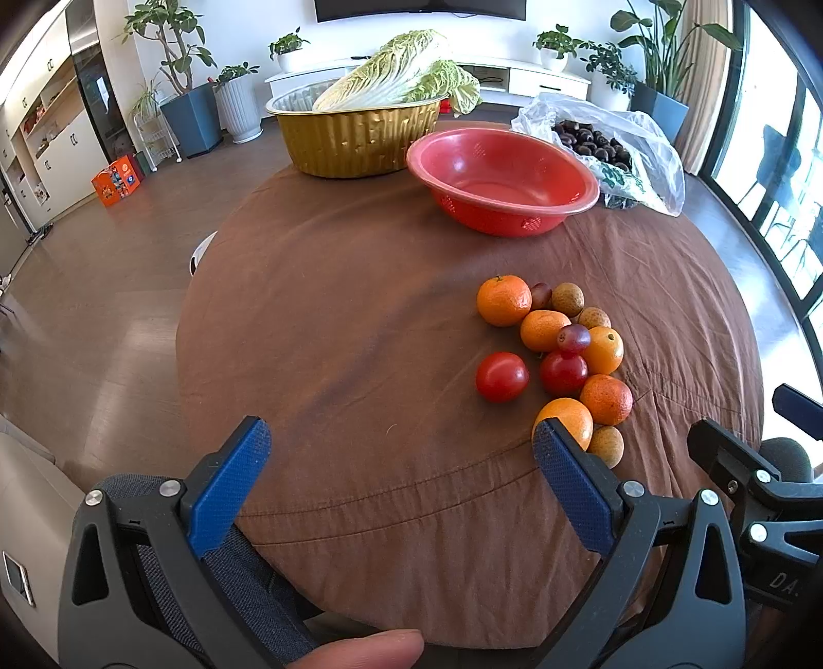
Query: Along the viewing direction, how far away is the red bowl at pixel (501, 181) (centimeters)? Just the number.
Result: 34
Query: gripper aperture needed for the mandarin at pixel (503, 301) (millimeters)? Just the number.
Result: 40
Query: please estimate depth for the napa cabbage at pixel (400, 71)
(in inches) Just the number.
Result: 11
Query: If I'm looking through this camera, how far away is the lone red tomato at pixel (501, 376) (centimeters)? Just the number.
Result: 18
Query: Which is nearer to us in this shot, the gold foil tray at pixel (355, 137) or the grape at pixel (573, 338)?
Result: grape
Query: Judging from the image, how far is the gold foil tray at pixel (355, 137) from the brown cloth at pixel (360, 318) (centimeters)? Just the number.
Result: 22
